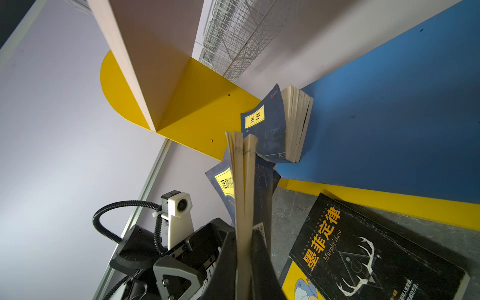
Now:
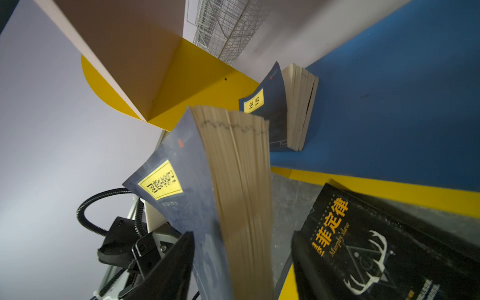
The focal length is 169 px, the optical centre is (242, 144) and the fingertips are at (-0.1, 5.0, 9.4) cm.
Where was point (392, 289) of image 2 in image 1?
[379, 290]
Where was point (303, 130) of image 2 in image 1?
[299, 144]
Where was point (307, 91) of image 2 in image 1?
[303, 109]
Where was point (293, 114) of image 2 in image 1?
[291, 130]
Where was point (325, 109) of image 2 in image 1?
[319, 126]
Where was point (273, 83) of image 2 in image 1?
[273, 102]
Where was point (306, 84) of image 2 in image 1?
[302, 103]
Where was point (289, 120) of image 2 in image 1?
[287, 135]
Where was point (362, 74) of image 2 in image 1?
[350, 97]
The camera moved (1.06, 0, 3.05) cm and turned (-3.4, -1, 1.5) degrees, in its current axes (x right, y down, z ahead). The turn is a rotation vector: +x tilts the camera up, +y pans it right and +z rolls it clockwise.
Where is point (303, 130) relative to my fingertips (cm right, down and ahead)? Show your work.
In image 1: (299, 144)
Lens distortion: small
With the camera's turn undone = (299, 144) rotated by (3.4, 1, -1.5) degrees = (302, 132)
Shift in y = 132 - 130 = 2 px, too small to triangulate
Depth ≈ 27.9 cm
Right of the camera = (x - centre x) * depth / focal length = (303 - 242) * 27.9 / 169 = 10.1 cm
Down from the camera = (y - centre y) * depth / focal length = (130 - 144) * 27.9 / 169 = -2.3 cm
From the fingertips = (right, down, depth) - fingertips = (10.1, -2.3, 27.9) - (-0.1, 5.0, 9.4) = (10.2, -7.3, 18.5) cm
If I closed now, would that point be between the fingertips? no
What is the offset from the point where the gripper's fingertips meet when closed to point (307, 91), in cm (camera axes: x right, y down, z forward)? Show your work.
In image 1: (303, 109)
Lens distortion: small
With the camera's turn undone = (303, 109) rotated by (3.4, 1, -1.5) degrees = (306, 96)
Shift in y = 96 - 91 = 5 px, too small to triangulate
Depth ≈ 28.6 cm
Right of the camera ≈ 11.1 cm
Down from the camera ≈ -8.5 cm
From the fingertips = (right, down, depth) - fingertips = (11.1, -8.5, 28.6) - (-0.1, 5.0, 9.4) = (11.2, -13.5, 19.2) cm
If I closed now, would that point be between the fingertips? no
